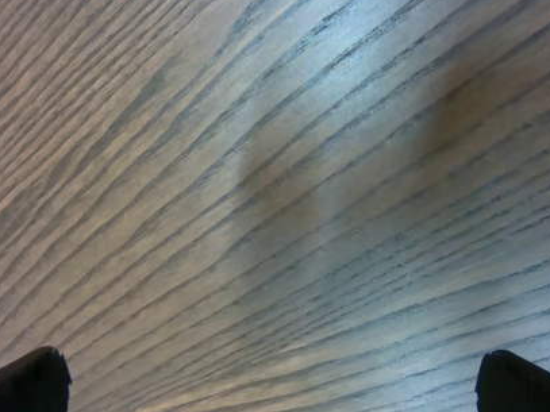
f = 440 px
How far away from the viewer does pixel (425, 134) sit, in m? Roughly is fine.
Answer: Estimated at 0.14 m.
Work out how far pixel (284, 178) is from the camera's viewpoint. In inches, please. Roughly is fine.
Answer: Estimated at 6 in.
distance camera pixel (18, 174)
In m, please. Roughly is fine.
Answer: I'd say 0.20 m.
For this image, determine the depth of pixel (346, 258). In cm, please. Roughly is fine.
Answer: Roughly 16 cm.
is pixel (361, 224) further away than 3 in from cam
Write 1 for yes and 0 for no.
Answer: 1
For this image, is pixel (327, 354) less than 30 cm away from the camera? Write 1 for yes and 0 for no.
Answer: 1
